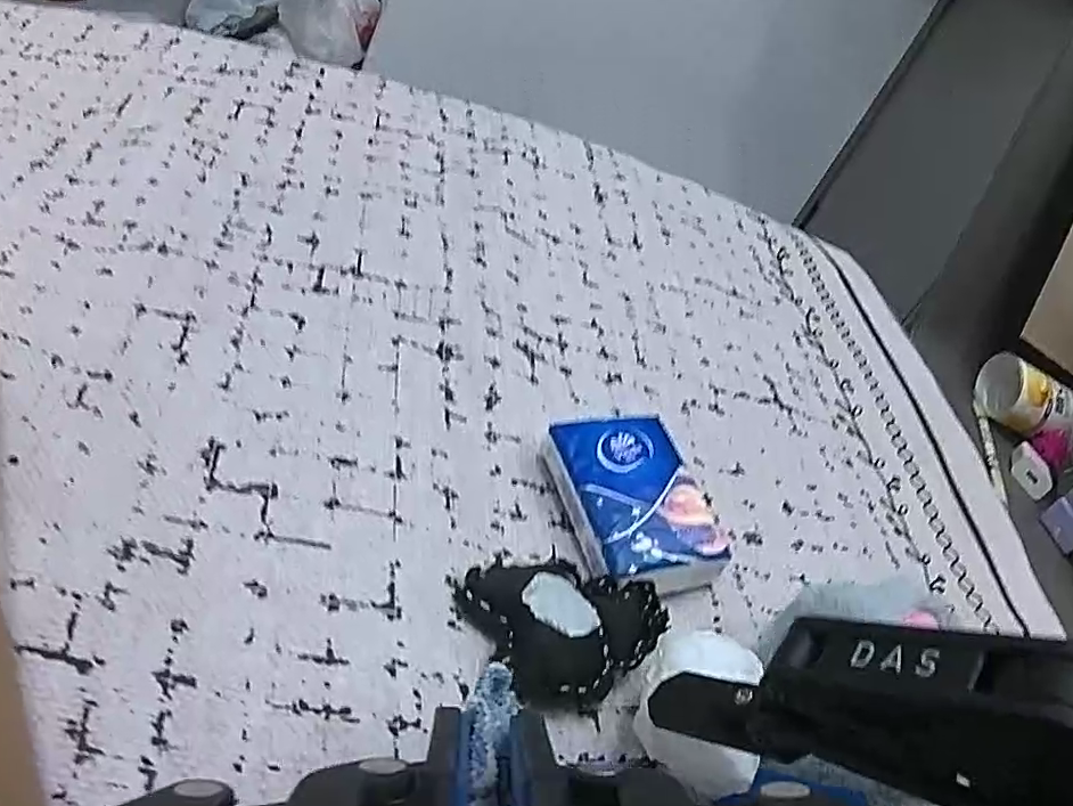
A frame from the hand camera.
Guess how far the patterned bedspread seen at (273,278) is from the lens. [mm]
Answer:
349 mm or so.
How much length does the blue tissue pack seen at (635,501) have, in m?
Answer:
Around 0.077 m long.
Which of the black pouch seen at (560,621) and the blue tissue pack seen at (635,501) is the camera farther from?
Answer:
The blue tissue pack is the farther one.
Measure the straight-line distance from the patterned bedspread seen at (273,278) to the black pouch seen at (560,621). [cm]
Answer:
Just about 19.8 cm.
